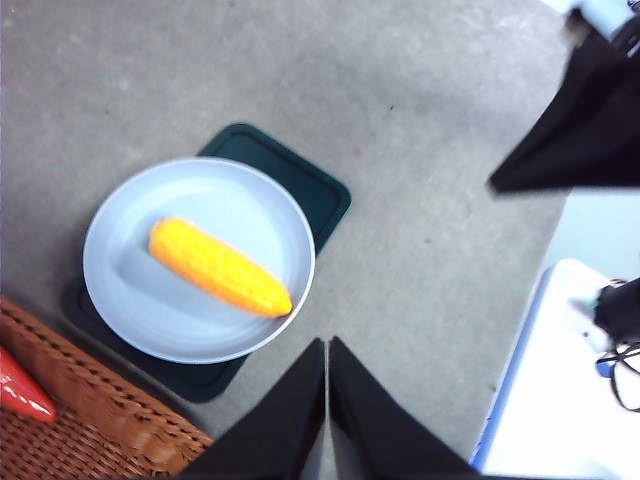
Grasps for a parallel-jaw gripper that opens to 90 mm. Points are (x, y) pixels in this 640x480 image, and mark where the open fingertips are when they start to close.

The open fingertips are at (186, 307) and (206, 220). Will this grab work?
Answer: Yes

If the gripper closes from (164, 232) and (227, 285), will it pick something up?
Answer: No

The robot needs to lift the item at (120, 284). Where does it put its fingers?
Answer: [[152, 273], [235, 244]]

